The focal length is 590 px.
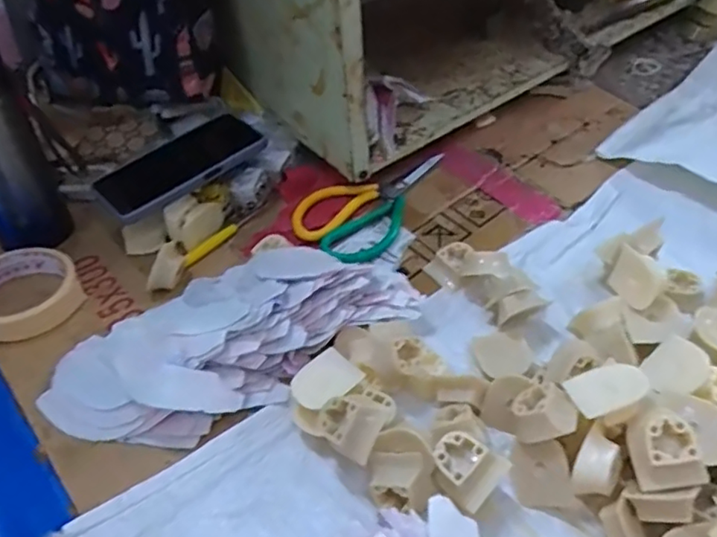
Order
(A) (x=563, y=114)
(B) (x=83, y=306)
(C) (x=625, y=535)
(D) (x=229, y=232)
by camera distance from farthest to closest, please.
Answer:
(A) (x=563, y=114), (D) (x=229, y=232), (B) (x=83, y=306), (C) (x=625, y=535)

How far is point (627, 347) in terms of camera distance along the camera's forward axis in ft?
1.47

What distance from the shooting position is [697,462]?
0.35 metres

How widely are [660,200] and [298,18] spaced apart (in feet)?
1.36

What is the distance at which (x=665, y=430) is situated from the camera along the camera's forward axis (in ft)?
1.19

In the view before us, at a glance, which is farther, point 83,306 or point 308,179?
point 308,179

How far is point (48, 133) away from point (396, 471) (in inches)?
18.52

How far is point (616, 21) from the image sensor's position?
0.74m

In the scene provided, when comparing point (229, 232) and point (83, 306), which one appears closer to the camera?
point (83, 306)

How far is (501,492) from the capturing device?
42.2 cm

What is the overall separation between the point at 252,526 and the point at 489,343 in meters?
0.23

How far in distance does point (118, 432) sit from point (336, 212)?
0.29m

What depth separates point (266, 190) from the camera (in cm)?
62.7

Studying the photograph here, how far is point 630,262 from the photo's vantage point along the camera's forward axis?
0.47 m

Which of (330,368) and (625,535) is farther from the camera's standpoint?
(330,368)

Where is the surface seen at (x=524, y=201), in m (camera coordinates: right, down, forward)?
(0.176, -0.071, 0.619)

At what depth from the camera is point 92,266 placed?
58.3 cm

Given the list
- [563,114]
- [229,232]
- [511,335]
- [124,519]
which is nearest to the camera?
[124,519]

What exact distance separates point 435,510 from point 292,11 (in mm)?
430

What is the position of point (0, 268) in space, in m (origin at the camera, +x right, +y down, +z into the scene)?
(-0.326, 0.000, 0.562)

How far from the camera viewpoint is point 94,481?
0.45 meters

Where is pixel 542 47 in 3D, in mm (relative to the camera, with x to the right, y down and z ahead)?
(233, -279, 738)

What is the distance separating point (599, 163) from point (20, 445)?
751mm
